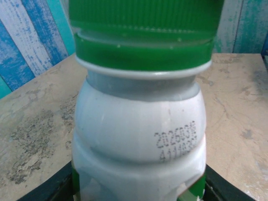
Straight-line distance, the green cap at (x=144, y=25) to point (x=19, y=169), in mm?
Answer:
They're about 337 millimetres apart.
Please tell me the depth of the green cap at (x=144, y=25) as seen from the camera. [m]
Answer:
The green cap at (x=144, y=25) sits about 0.046 metres away.
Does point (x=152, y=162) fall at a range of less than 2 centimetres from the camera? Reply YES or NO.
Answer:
NO.
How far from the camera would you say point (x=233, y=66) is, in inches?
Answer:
17.2 inches from the camera.
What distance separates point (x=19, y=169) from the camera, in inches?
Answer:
10.9 inches.
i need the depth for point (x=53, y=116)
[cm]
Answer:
It's 38.3 centimetres away.
